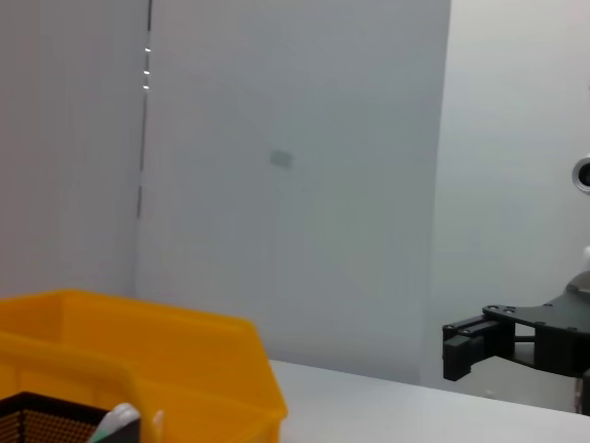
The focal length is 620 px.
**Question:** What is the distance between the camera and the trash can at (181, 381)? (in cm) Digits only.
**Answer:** 47.3

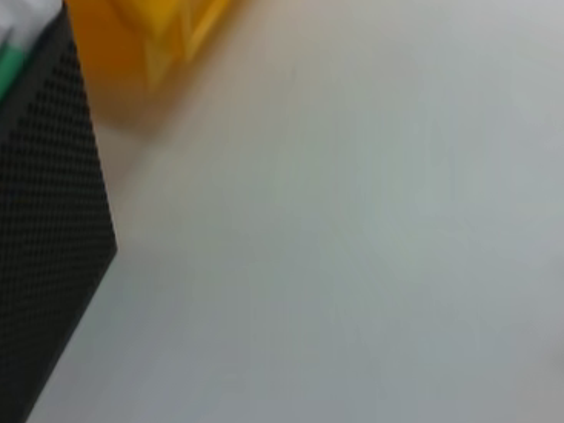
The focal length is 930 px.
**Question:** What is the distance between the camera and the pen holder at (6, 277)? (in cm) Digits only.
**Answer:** 19.7

